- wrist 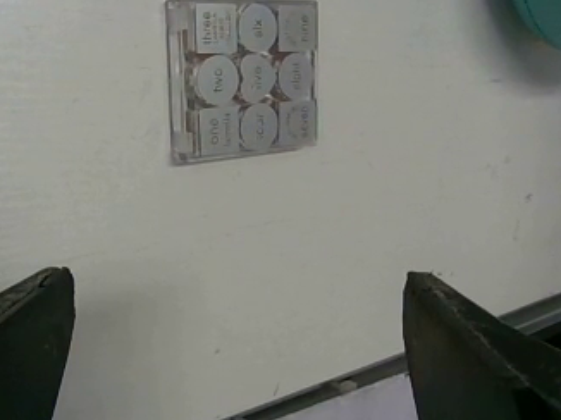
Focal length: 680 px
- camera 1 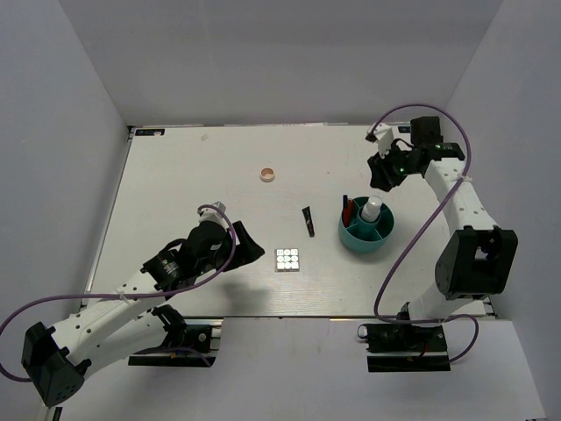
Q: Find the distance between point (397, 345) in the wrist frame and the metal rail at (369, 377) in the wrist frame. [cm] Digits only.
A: 2.7
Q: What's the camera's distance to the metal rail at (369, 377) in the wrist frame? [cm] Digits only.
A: 38.1
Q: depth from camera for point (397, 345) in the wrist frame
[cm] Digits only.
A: 39.4
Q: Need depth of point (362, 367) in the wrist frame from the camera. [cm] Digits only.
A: 37.8
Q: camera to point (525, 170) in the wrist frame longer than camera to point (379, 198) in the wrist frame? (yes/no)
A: yes
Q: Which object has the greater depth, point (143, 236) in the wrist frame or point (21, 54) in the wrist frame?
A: point (143, 236) in the wrist frame
